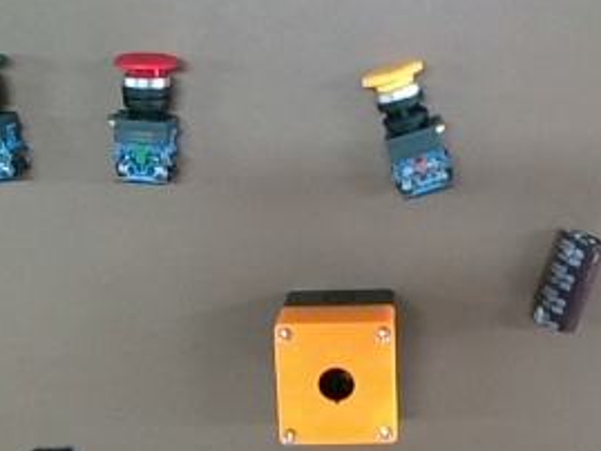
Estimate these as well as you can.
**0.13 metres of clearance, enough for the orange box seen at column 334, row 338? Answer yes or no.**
yes

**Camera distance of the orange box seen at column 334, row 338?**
approx. 0.514 metres

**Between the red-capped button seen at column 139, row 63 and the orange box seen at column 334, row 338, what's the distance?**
approx. 0.202 metres

